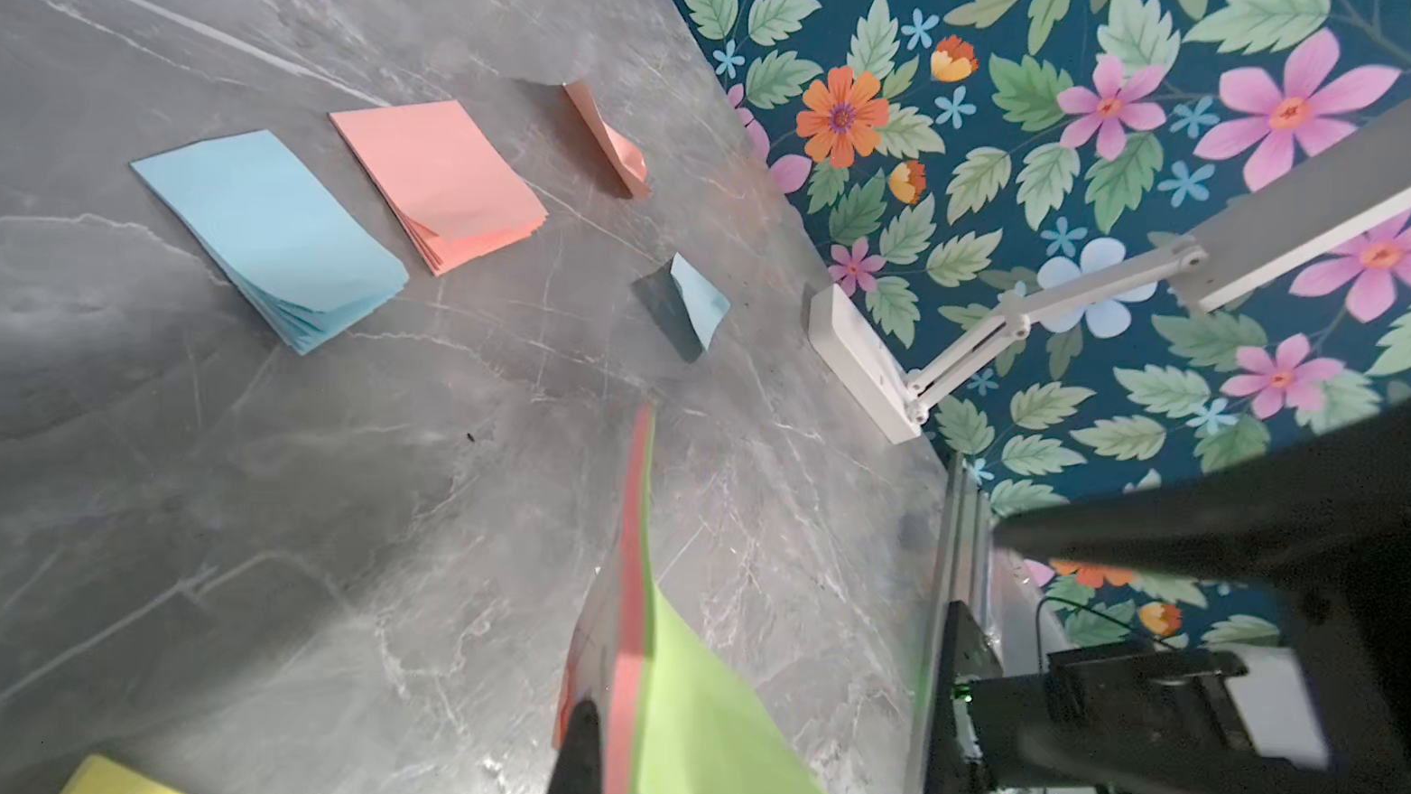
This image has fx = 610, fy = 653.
How much does the blue page located at (255, 206) measure along its longest side? 0.079 m
Depth estimate for the blue page located at (255, 206), please. 0.211 m
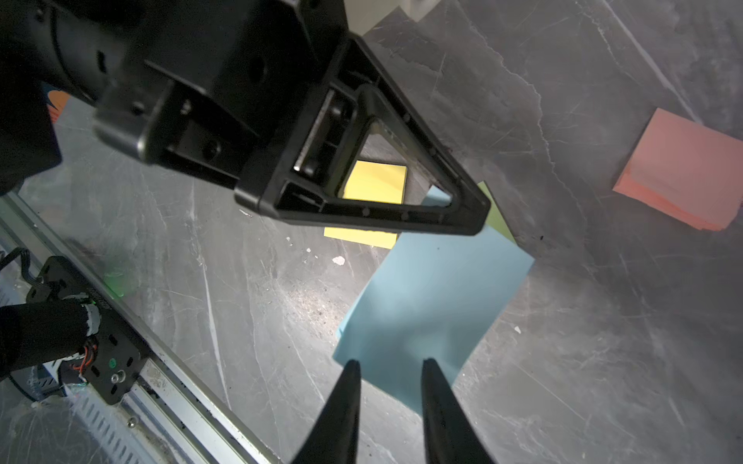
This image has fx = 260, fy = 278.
Depth estimate for the blue page located at (445, 282), please. 0.102 m
